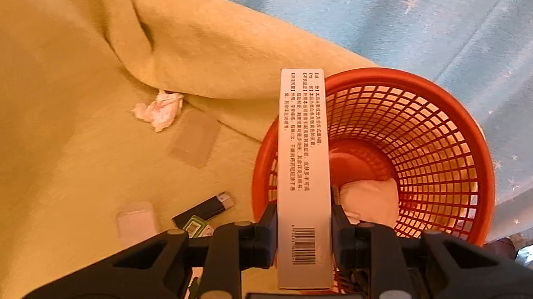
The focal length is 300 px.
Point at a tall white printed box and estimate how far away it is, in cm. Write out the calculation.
Pixel: (302, 164)
Endpoints: (276, 180), (329, 178)
Size in the image = sqrt((329 - 276)**2 + (180 - 178)**2) = 53 px
Real size ~ 2.5 cm
Depth = focal length * real size / size in the image = 300 * 2.5 / 53 = 14.2 cm
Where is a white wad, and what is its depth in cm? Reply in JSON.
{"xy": [370, 201], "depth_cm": 37.4}
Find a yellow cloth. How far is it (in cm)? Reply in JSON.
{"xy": [68, 123], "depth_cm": 31.5}
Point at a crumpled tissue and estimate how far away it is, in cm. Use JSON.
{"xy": [160, 111], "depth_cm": 39.3}
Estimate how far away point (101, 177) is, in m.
0.340
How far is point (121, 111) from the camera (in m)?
0.387
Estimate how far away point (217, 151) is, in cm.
41.9
